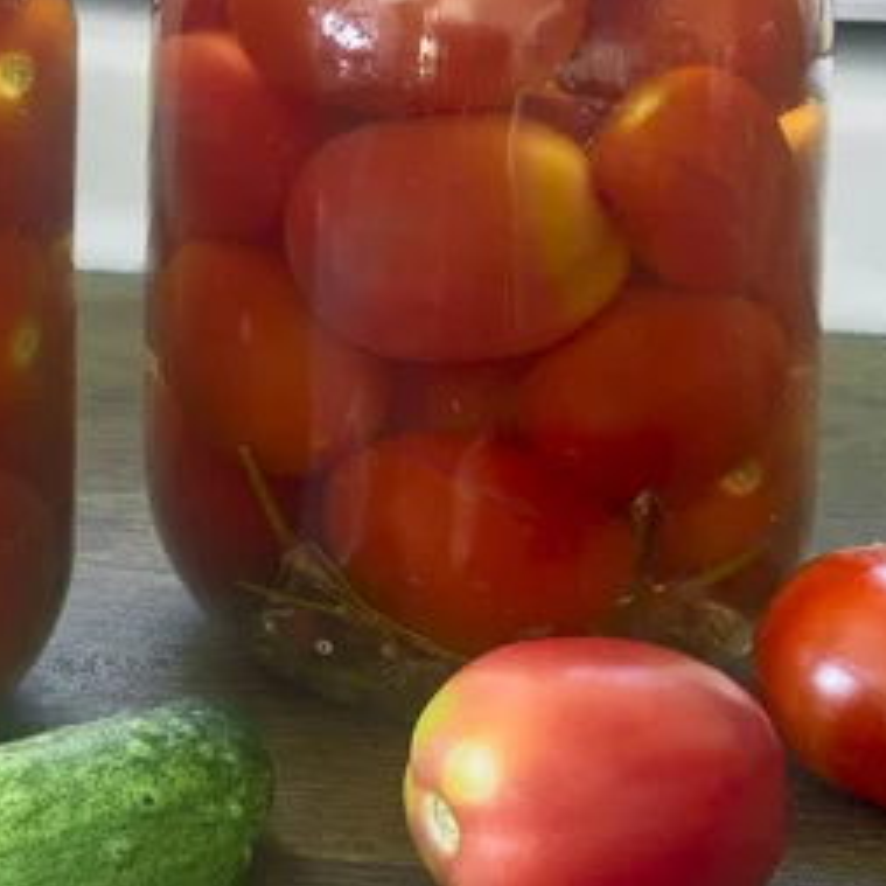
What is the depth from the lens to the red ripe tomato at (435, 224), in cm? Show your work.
Edges: (285, 248), (627, 248)
True span parallel to the image plane: about 8.3 cm
Span in the image = 627 - 285 = 342 px
Focal length: about 3010 px
Depth = focal length * true span / span in the image = 3010 * 8.3 / 342 = 73.0 cm
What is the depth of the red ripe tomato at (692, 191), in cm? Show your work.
Edges: (692, 66), (692, 287)
True span parallel to the image plane: about 5.4 cm
Span in the image = 287 - 66 = 221 px
Depth = focal length * true span / span in the image = 3010 * 5.4 / 221 = 73.5 cm
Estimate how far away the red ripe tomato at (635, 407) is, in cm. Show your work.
Edges: (516, 393), (784, 393)
True span parallel to the image plane: about 6.6 cm
Span in the image = 784 - 516 = 268 px
Depth = focal length * true span / span in the image = 3010 * 6.6 / 268 = 74.1 cm
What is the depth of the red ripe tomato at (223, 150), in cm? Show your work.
Edges: (224, 33), (224, 240)
True span parallel to the image plane: about 5.3 cm
Span in the image = 240 - 33 = 207 px
Depth = focal length * true span / span in the image = 3010 * 5.3 / 207 = 77.1 cm
